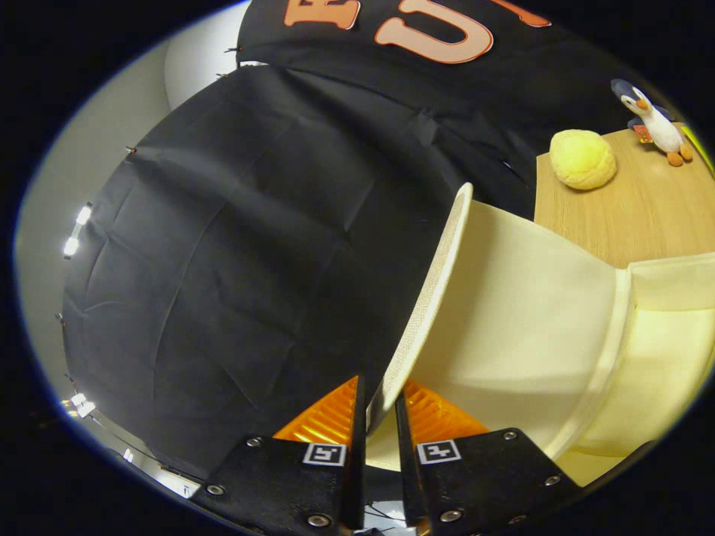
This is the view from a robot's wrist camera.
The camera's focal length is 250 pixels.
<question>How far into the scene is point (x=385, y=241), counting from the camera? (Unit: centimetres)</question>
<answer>71.6 cm</answer>
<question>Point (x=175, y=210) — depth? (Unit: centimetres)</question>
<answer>57.6 cm</answer>
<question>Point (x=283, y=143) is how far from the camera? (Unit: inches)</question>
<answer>26.4 in</answer>
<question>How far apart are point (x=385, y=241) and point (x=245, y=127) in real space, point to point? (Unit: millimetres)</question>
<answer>650 mm</answer>
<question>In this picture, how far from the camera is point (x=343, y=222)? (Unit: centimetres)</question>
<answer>69.2 cm</answer>
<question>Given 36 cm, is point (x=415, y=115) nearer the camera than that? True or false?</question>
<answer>false</answer>
